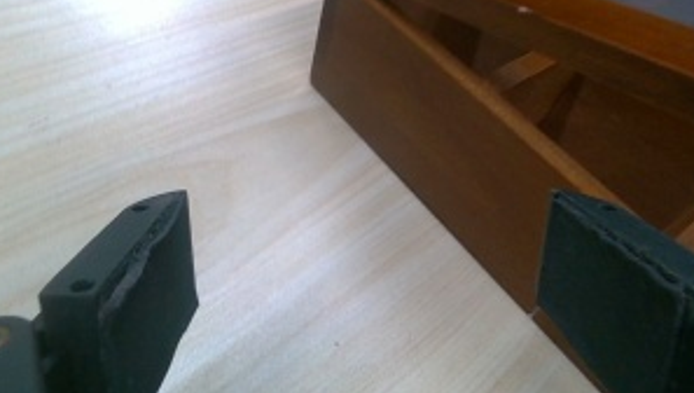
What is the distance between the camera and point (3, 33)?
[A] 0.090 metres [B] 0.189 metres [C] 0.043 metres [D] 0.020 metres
B
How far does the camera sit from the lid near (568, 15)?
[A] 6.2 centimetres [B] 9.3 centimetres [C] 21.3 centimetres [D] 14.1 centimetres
D
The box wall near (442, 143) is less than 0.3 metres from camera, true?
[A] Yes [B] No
A
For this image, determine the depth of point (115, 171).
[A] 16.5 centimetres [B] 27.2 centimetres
A
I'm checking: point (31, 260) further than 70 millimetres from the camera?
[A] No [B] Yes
B
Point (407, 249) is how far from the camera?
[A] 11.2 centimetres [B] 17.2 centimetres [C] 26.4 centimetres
B
